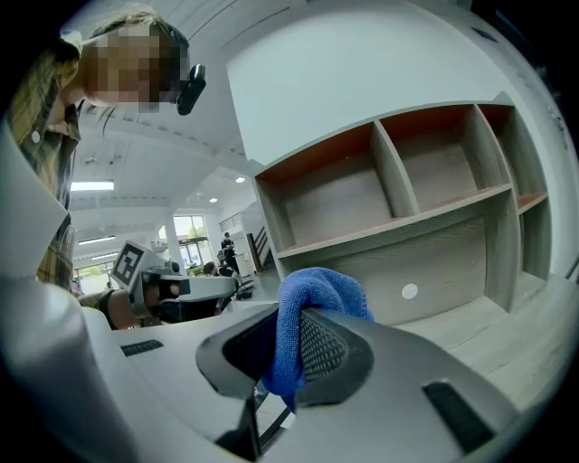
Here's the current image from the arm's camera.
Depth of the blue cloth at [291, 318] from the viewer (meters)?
The depth is 0.090 m.
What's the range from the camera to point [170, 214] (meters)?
2.845 m or so.
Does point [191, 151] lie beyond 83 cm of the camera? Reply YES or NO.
YES
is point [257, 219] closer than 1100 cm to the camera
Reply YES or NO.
YES
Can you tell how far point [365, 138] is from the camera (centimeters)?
It's 26.4 cm away.
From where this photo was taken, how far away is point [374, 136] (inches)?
Roughly 9.2 in.
